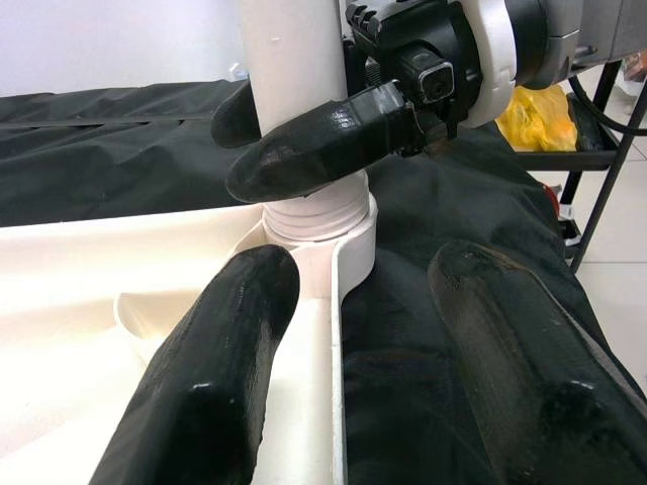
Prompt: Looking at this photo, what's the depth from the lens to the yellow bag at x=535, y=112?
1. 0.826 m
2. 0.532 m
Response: 1. 0.826 m

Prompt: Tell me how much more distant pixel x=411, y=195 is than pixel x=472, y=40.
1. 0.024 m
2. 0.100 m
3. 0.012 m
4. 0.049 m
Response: 2. 0.100 m

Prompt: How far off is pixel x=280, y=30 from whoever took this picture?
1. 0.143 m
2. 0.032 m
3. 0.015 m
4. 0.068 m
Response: 1. 0.143 m

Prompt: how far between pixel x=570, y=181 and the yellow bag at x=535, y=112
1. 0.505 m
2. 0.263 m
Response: 2. 0.263 m

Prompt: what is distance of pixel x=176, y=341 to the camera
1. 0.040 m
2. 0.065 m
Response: 2. 0.065 m

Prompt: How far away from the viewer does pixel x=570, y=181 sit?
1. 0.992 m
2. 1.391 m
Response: 1. 0.992 m

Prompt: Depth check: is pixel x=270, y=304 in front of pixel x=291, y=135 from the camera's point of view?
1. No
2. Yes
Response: 2. Yes

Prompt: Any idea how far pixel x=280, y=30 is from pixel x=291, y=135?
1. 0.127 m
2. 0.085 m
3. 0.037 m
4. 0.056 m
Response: 3. 0.037 m

